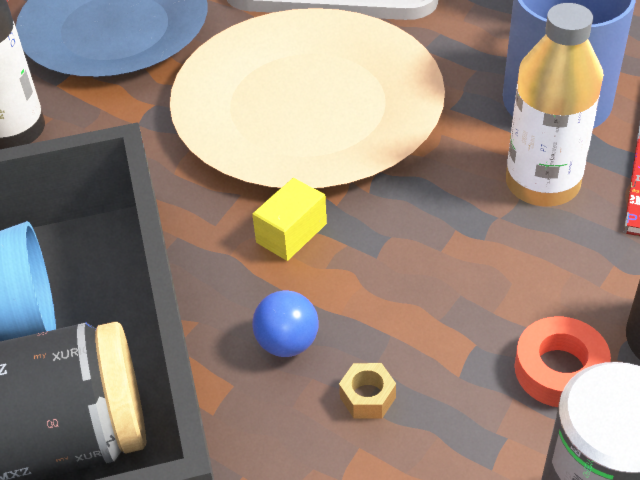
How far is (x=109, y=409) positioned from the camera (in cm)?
61.1

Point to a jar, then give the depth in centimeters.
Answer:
(67, 401), 60.3 centimeters

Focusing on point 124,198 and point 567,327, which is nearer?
point 567,327

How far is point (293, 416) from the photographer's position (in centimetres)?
68.5

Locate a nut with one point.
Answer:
[367, 377]

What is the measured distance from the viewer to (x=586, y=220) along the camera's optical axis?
0.789 m

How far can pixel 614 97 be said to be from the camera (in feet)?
2.823

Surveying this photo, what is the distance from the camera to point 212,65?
91.1 cm

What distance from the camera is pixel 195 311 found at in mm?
747

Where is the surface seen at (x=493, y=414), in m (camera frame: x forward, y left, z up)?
(0.680, -0.113, -0.113)

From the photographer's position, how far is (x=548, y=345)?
70.5cm

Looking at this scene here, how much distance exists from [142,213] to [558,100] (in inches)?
11.64

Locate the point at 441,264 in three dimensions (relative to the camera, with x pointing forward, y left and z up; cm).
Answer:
(76.6, -8.9, -1.8)

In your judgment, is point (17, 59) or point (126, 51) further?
point (126, 51)

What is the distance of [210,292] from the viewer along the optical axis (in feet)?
2.487

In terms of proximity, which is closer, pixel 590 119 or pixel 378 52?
pixel 590 119

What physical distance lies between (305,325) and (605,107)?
331mm

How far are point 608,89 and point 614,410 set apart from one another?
1.209 ft

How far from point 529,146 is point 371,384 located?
0.699 ft
